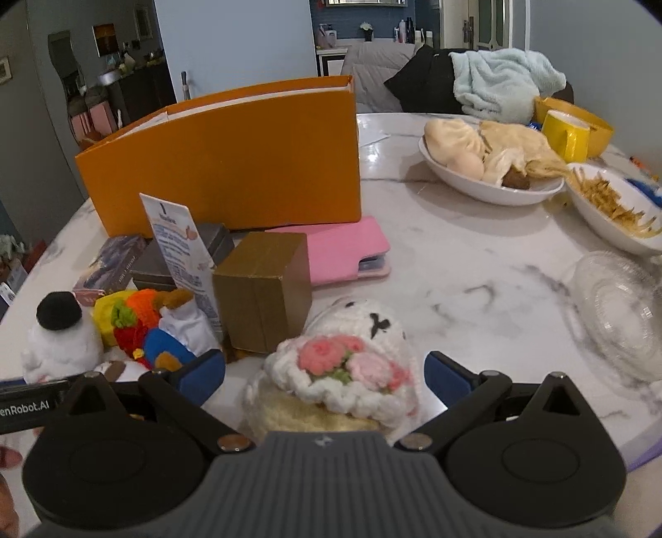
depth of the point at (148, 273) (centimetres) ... 22.9
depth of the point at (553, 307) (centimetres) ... 21.0
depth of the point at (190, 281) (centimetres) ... 17.9
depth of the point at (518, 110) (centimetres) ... 47.1
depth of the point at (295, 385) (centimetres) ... 9.6
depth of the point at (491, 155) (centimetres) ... 29.3
